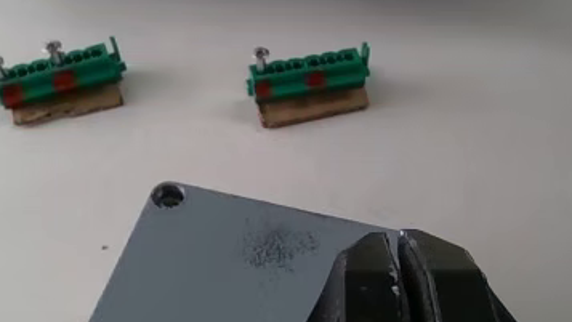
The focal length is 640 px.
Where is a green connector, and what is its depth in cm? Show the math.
Pixel: (342, 69)
Endpoints: (250, 75), (368, 70)
Apparent size = √((368 − 250)² + (75 − 70)²) = 118 px
Actual size ≈ 4.6 cm
Depth = focal length × actual size ÷ apparent size = 640 × 4.6 ÷ 118 = 24.9 cm
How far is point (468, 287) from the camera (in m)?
0.074
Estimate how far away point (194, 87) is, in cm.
25.9
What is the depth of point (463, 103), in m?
0.259
